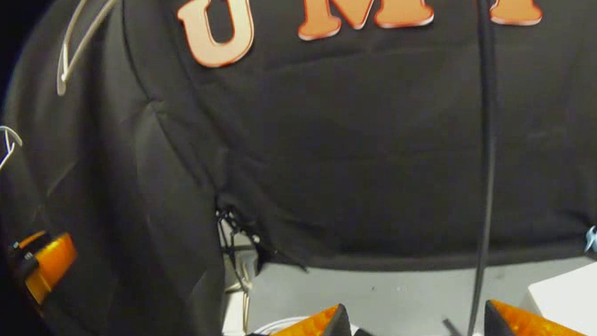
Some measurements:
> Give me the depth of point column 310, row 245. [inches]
Close to 48.6 in.
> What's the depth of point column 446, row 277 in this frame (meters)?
It's roughly 1.061 m from the lens.
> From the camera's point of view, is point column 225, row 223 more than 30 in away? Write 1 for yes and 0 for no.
1
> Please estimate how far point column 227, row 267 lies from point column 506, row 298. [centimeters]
Approximately 130.5 cm.
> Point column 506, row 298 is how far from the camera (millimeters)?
816 mm.
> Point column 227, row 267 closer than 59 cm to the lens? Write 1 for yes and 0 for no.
0
